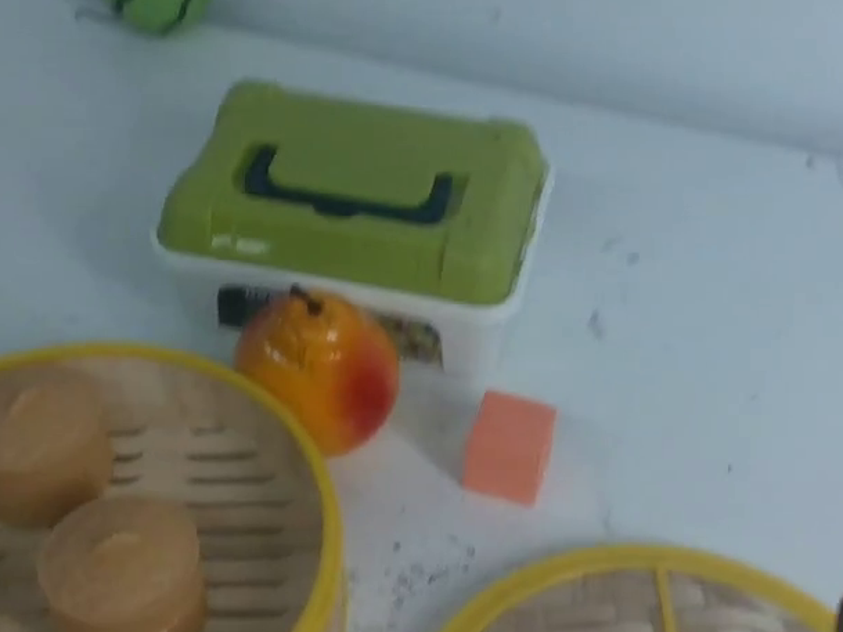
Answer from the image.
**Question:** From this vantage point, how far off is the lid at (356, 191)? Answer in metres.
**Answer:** Estimated at 0.640 m.

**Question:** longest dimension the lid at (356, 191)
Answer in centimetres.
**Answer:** Around 17.8 cm long.

